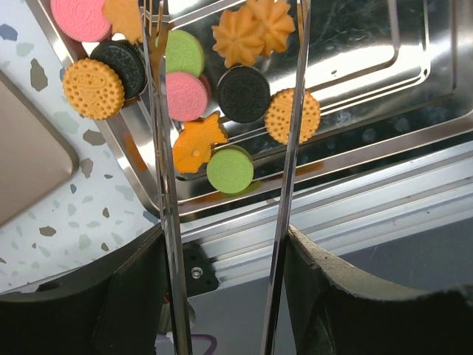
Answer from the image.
Forward distance along the gripper's axis, fingertips to the steel tray near (381, 64), in m? Round it.
Around 0.15 m
How far forward until the jaws are level with the orange star-shaped cookie near (237, 35), in m? Round it.
Around 0.14 m
How should I move, left or right, to get my gripper in line with the steel tray near (381, 64)?
Right
my fingertips and the round orange cookie near (92, 86), less than 0.3 m apart? Answer yes or no.
Yes
